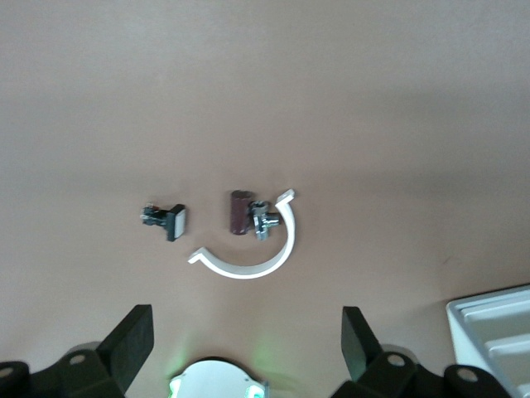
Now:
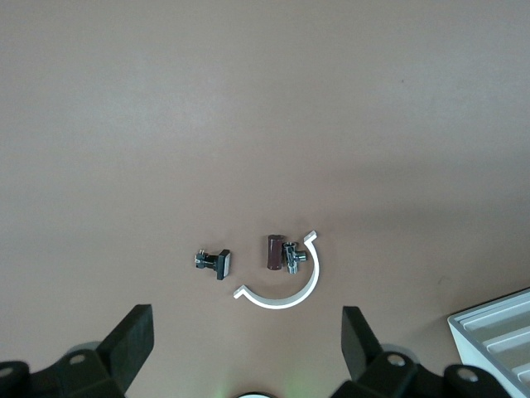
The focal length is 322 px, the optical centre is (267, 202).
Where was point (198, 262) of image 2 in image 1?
[145, 218]
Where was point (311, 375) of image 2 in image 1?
[280, 348]
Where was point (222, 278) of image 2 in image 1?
[173, 239]
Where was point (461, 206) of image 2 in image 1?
[493, 170]
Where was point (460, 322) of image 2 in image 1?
[461, 310]
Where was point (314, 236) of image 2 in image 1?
[290, 197]
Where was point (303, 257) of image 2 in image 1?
[275, 221]
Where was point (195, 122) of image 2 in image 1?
[130, 26]
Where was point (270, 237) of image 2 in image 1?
[234, 194]
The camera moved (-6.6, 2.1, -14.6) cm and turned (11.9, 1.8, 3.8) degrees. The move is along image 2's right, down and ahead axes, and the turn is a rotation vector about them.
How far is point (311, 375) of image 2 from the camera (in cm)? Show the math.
Same point in image 1: (280, 348)
Lens distortion: small
With the camera's turn undone = (280, 348) rotated by (-11.9, -1.8, -3.8) degrees = (284, 437)
Parallax in y = 437 - 375 = 62 px
Pixels from centre = 437 - 202 = 235 px
Depth = (focal length * move down - pixels from centre * move ahead) / parallax = (322 * 2.1 - 235 * (-14.6)) / 62 = (676.2 - (-3431)) / 62 = 4107.2 / 62 = 66.2 cm
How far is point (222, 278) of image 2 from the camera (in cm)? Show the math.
Same point in image 1: (173, 239)
Lens distortion: small
With the camera's turn undone = (173, 239) rotated by (-11.9, -1.8, -3.8) degrees = (162, 317)
Parallax in x = 162 - 222 = -60 px
Pixels from centre = 162 - 267 = -105 px
Depth = (focal length * move right - pixels from centre * move ahead) / parallax = (322 * (-6.6) - (-105) * (-14.6)) / (-60) = (-2125.2 - 1533) / (-60) = -3658.2 / (-60) = 61.0 cm
